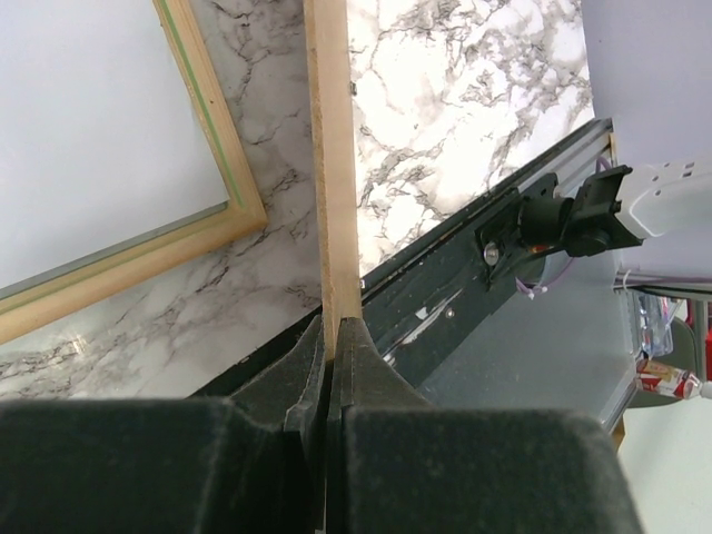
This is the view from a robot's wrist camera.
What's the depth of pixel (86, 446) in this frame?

Close to 3.1 centimetres.

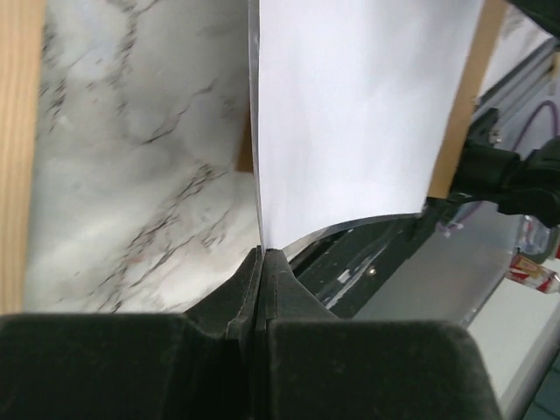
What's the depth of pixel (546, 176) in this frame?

Close to 33.3 centimetres.

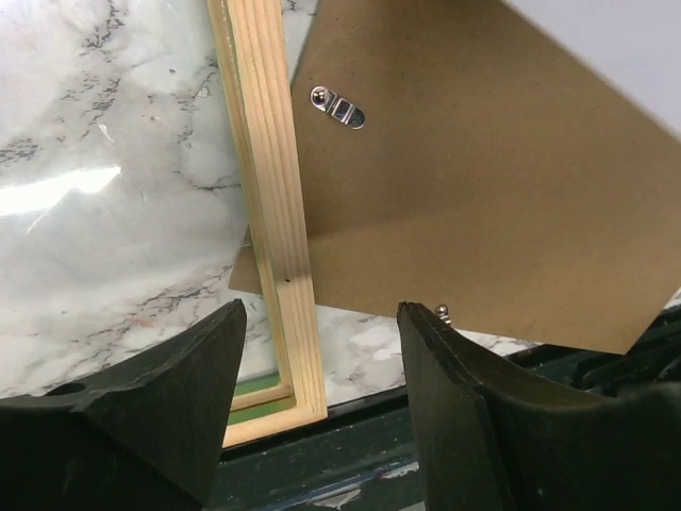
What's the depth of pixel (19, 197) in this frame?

Close to 14.4 centimetres.

